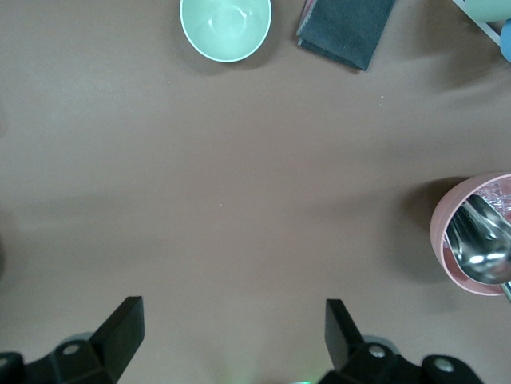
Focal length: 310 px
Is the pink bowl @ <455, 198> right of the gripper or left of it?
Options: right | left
right
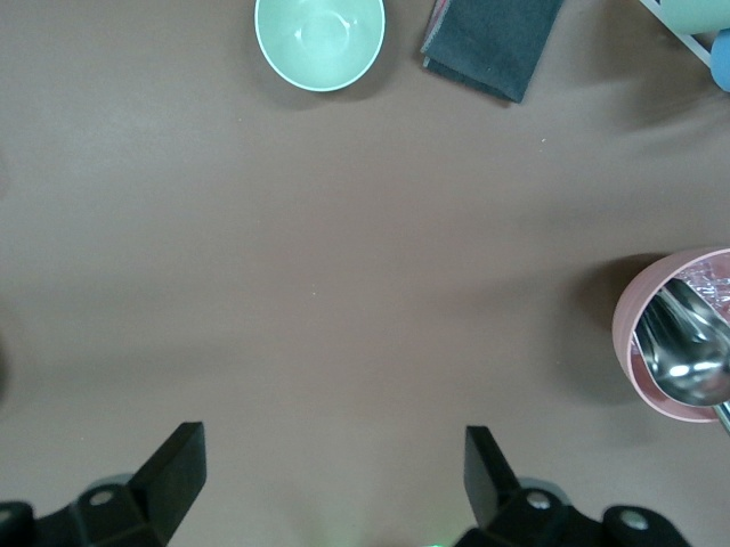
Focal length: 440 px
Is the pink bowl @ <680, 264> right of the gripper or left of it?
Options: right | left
right
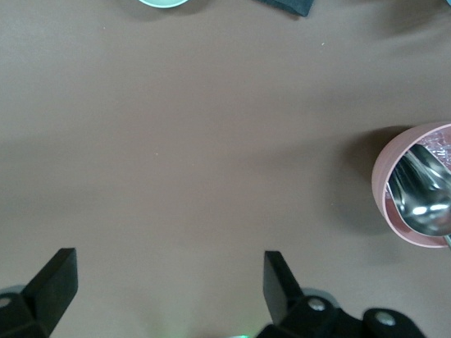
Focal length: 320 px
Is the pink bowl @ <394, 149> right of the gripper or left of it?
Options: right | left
right
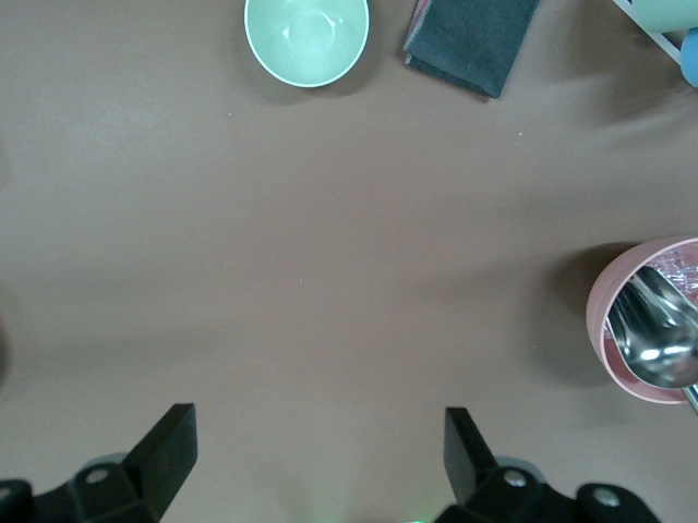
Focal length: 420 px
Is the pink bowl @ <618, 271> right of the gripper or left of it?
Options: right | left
right
